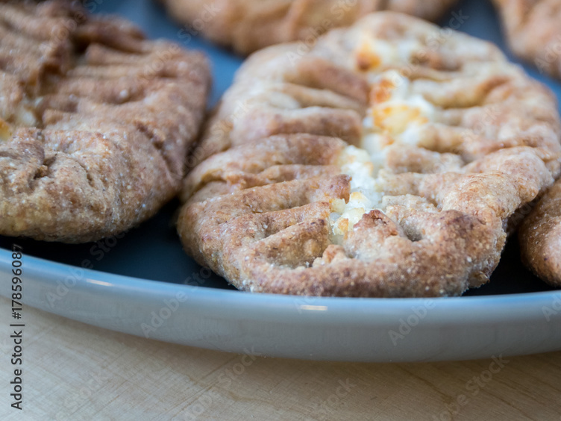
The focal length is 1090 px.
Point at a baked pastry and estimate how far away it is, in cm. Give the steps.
Position in the image: (368, 164)
Endpoints: (180, 212), (556, 116)
Span in pixels = √((556 - 180)² + (212 - 116)²) = 388 px
Real span ≈ 8.5 cm
Depth = focal length × real span / span in pixels = 1090 × 8.5 / 388 = 23.9 cm
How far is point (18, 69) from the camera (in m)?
0.245
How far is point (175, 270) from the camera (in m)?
0.234
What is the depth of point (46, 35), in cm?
26.0
